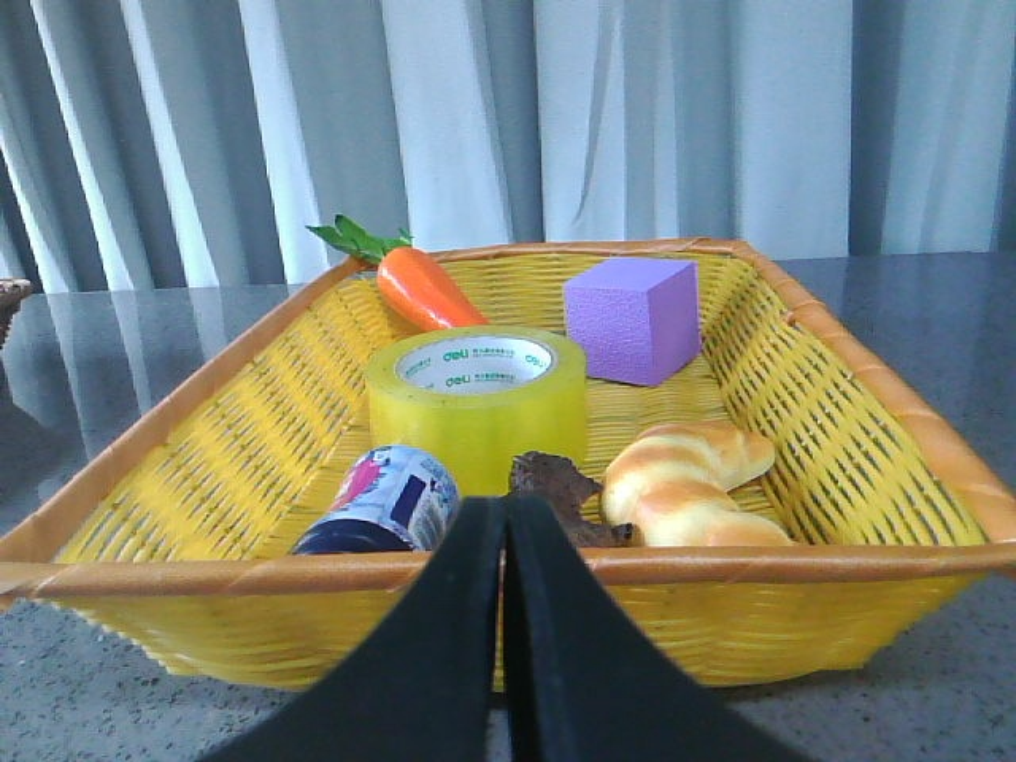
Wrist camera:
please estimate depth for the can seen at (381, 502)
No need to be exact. 28 centimeters.
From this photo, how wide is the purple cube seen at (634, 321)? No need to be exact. 9 centimeters.
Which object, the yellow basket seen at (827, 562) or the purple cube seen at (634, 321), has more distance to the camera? The purple cube.
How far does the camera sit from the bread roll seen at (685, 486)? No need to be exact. 28 centimeters.
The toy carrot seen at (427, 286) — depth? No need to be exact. 51 centimeters.
